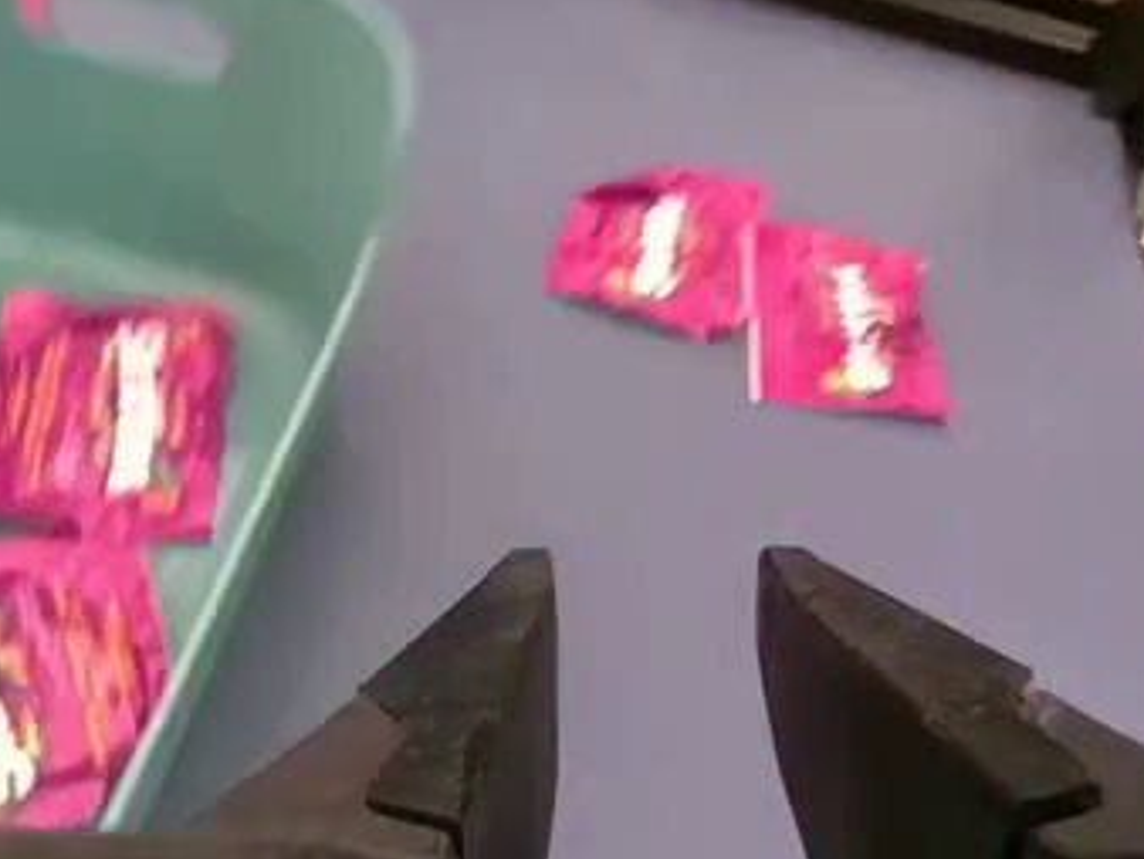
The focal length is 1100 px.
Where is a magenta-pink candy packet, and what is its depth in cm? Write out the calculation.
Position in the image: (651, 245)
Endpoints: (562, 231), (742, 262)
Size in pixels = sqrt((742 - 562)^2 + (262 - 231)^2) = 183 px
True size: about 7.0 cm
Distance from the camera = focal length * true size / size in pixels = 1100 * 7.0 / 183 = 42.1 cm
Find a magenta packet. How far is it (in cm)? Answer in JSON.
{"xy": [93, 444], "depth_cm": 32.1}
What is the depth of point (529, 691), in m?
0.080
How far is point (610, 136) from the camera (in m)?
0.463
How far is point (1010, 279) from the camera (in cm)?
45.2
